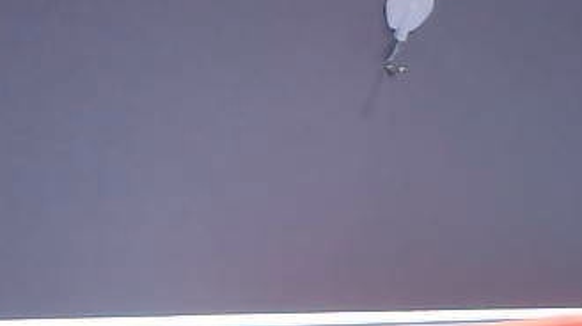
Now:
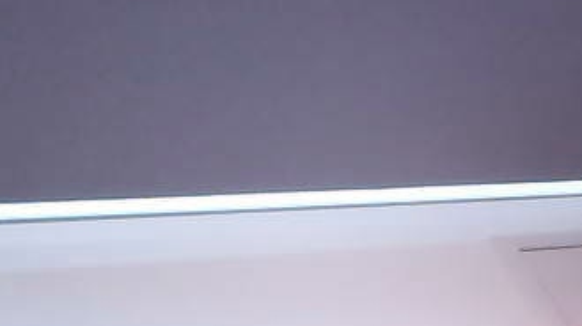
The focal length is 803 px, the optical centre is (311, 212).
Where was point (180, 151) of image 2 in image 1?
out of view
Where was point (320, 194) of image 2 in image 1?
[103, 320]
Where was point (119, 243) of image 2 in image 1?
out of view
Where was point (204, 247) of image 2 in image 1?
out of view
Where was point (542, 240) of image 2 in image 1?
out of view
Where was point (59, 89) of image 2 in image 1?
out of view
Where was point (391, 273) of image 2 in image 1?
out of view
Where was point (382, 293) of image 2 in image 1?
out of view
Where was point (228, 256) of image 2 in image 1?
out of view
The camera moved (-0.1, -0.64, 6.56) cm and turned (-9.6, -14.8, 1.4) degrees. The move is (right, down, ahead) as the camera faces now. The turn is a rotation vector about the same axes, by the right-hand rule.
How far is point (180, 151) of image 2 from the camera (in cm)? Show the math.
Match in image 1: out of view, so can't triangulate
Depth by eye ~ 39.3 cm
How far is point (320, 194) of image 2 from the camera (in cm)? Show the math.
Match in image 1: (103, 320)
Lens distortion: small
With the camera's turn undone = (103, 320) rotated by (9.6, 14.8, -1.4) degrees = (317, 185)
Shift in y = 185 - 194 = -9 px, too small to triangulate
Depth by eye ~ 45.5 cm
